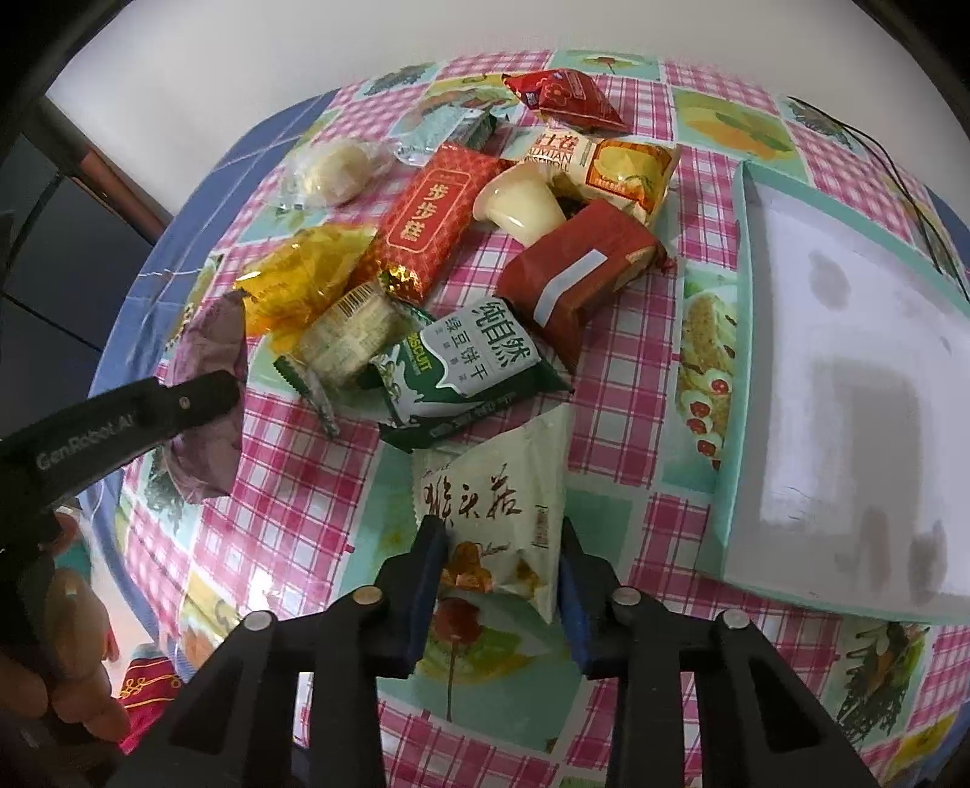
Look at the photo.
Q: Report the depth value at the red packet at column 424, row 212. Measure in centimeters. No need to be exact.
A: 19 centimeters
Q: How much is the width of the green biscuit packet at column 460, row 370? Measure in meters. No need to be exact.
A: 0.06 meters
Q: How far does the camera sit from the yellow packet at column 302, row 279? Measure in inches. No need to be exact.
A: 7 inches
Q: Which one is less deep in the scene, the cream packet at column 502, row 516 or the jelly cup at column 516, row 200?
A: The cream packet
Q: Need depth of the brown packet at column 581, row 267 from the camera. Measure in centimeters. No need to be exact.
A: 15 centimeters
